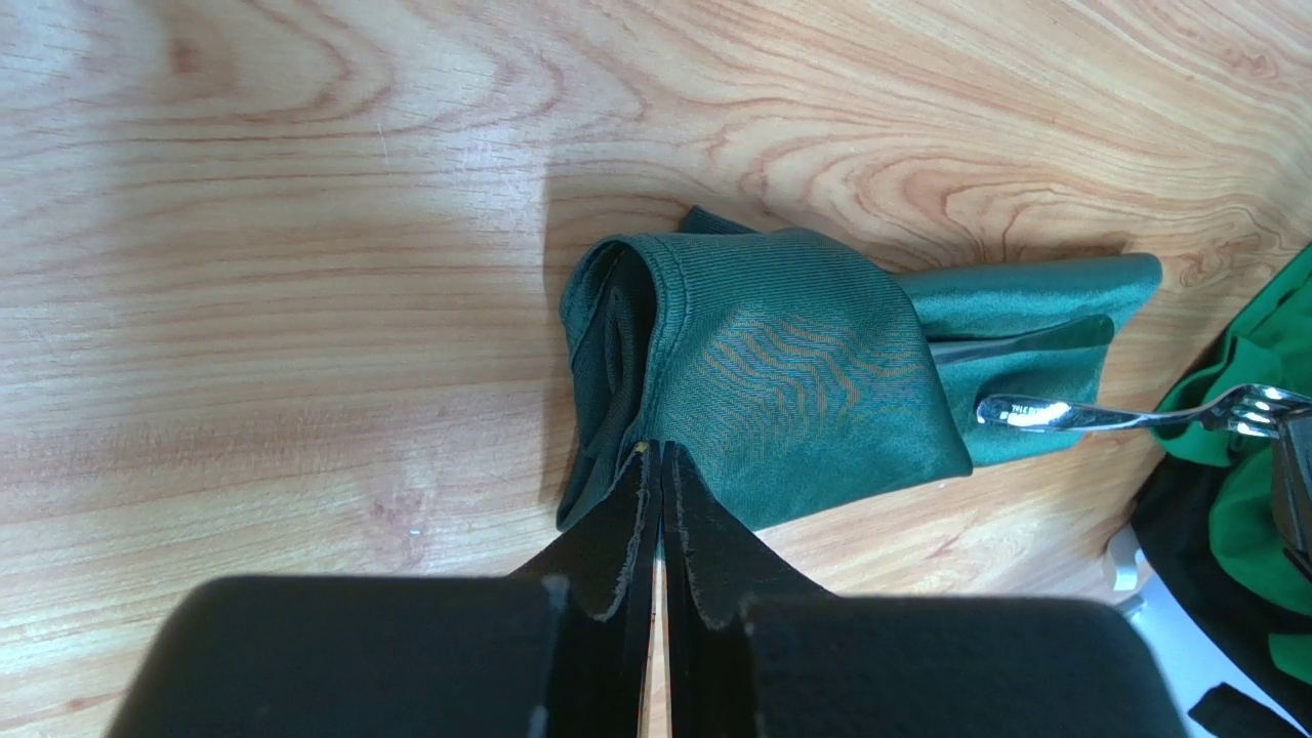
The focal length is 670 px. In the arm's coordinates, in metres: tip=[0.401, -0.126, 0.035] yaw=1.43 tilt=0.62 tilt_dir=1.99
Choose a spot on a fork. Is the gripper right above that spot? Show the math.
Fork: pixel (1251, 406)
Going straight down, the gripper lands at: (611, 405)
Offset right in the image ≈ 0.269 m
Offset up in the image ≈ -0.062 m
Image right, in the arm's axes = (cos(yaw), sin(yaw)) = (cos(1.43), sin(1.43)) = (0.140, 0.990)
Image up, in the arm's axes = (-sin(yaw), cos(yaw)) = (-0.990, 0.140)
Move = offset right × image right + offset up × image up = 0.269 × (0.140, 0.990) + (-0.062) × (-0.990, 0.140) = (0.099, 0.258) m
Target = tip + move = (0.401, -0.126) + (0.099, 0.258) = (0.500, 0.132) m
Distance to move = √(0.099² + 0.258²) = 0.276 m
Lined up (within 0.02 m)? 0.276 ≥ 0.02, so no
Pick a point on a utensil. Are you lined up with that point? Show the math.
Utensil: pixel (1091, 331)
Going straight down, the gripper lands at: (611, 405)
Offset right in the image ≈ 0.200 m
Offset up in the image ≈ -0.026 m (as if seen from straight overhead; perspective puts the point's pixel above the landing spot)
Image right, in the arm's axes = (cos(yaw), sin(yaw)) = (cos(1.43), sin(1.43)) = (0.140, 0.990)
Image up, in the arm's axes = (-sin(yaw), cos(yaw)) = (-0.990, 0.140)
Move = offset right × image right + offset up × image up = 0.200 × (0.140, 0.990) + (-0.026) × (-0.990, 0.140) = (0.054, 0.194) m
Target = tip + move = (0.401, -0.126) + (0.054, 0.194) = (0.455, 0.068) m
Distance to move = √(0.054² + 0.194²) = 0.201 m
Lined up (within 0.02 m)? 0.201 ≥ 0.02, so no
